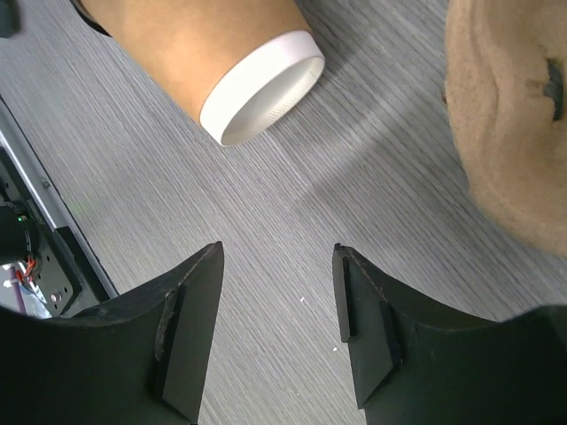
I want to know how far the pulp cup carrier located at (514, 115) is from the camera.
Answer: Around 10.1 cm.
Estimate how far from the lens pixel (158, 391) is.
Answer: Around 7.6 cm.
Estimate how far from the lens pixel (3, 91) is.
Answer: Around 36.8 cm.
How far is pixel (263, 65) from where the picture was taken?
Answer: Around 13.0 cm.
